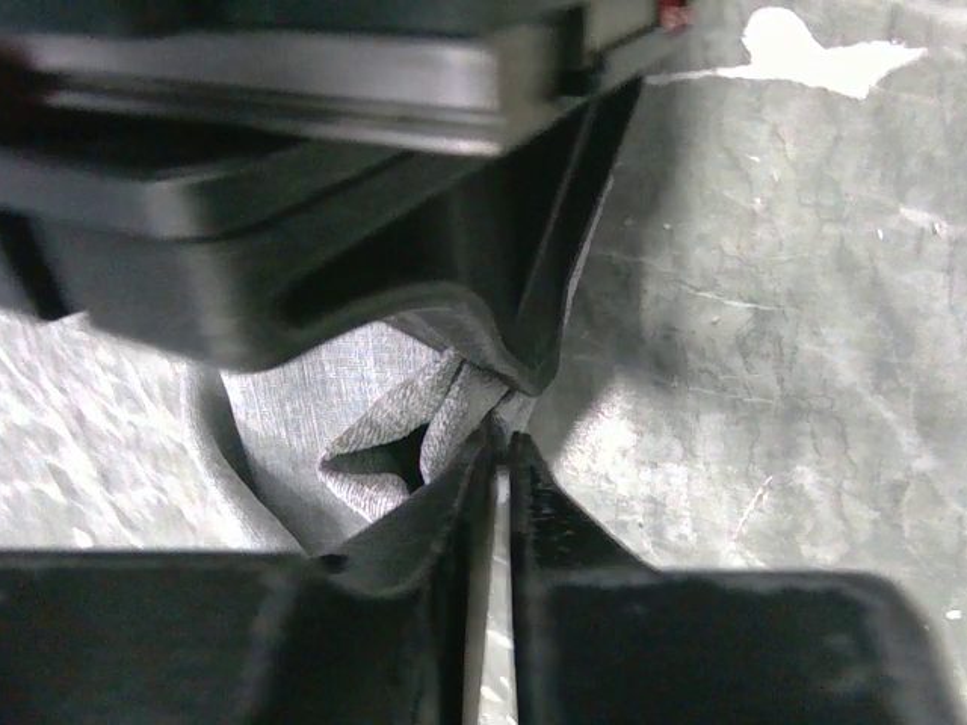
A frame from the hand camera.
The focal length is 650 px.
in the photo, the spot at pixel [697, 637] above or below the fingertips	below
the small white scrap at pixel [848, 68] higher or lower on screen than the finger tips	higher
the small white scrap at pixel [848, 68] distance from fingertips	4.2in
